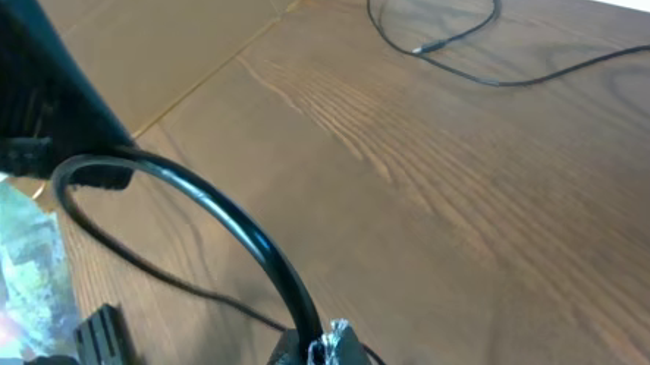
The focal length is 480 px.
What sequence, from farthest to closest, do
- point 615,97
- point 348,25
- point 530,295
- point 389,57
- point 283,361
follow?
point 348,25 → point 389,57 → point 615,97 → point 530,295 → point 283,361

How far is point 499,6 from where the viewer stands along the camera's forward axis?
68.9cm

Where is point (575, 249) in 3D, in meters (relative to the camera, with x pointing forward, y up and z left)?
(0.434, -0.061, -0.226)

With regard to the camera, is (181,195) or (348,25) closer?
(181,195)

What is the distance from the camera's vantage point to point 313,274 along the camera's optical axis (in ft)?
1.775

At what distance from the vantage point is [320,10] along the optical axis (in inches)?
35.54

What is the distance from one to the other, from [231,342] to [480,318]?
0.274 metres

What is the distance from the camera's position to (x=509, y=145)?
53.7cm

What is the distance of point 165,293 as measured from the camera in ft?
2.053

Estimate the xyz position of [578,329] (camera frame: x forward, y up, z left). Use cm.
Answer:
(39.3, -12.1, -20.9)

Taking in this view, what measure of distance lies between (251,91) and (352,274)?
44.3cm

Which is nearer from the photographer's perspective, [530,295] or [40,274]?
[530,295]

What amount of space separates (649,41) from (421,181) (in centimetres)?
29.1

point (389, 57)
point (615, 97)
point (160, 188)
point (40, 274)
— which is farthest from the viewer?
point (40, 274)

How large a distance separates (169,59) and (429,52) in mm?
478

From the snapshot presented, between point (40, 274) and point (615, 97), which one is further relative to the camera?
point (40, 274)

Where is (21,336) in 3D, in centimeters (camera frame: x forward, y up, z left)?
(99.3, -33.7, 66.4)

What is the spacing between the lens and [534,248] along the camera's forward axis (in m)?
0.452

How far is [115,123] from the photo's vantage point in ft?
0.426

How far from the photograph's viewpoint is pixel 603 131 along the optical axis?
1.637 feet

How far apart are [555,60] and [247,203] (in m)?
0.429

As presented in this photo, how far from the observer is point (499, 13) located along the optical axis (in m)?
0.682

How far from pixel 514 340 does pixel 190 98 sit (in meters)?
0.726
